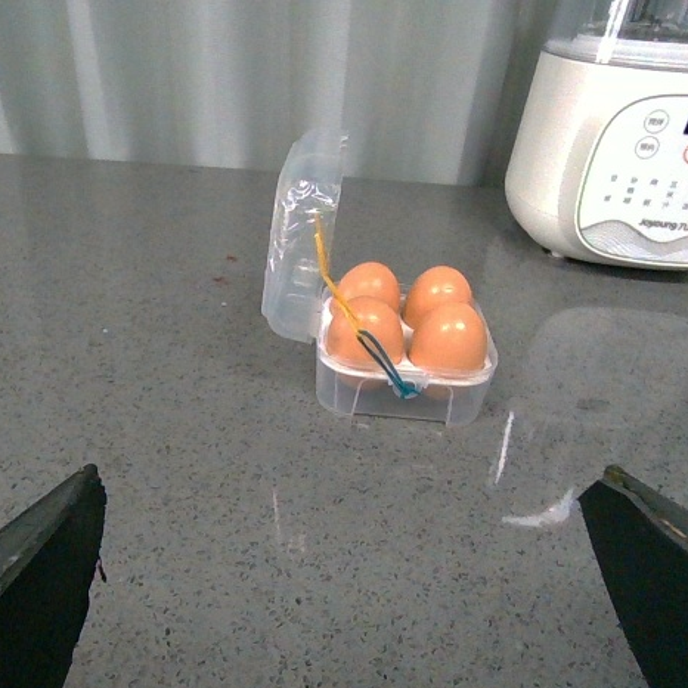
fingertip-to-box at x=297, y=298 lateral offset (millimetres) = 5 left
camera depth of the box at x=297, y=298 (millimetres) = 304
